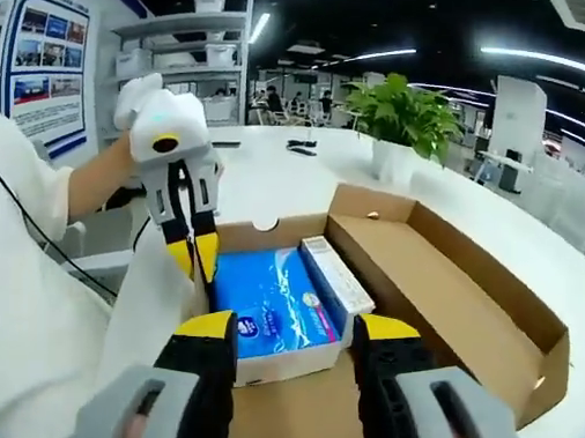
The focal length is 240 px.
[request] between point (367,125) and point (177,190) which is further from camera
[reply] point (367,125)
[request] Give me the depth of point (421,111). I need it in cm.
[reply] 55.6 centimetres
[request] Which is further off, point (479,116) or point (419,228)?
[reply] point (479,116)
